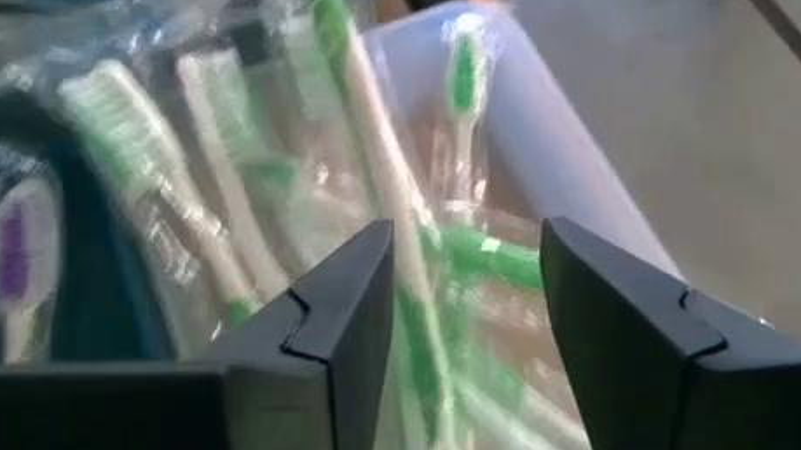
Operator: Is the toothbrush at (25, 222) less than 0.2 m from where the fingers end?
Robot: Yes.
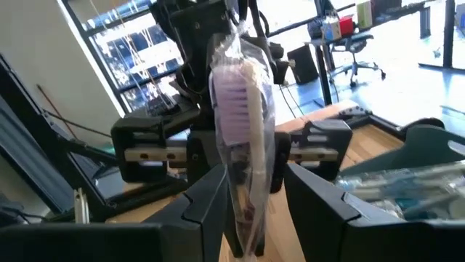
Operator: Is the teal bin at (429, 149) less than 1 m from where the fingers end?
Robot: Yes.
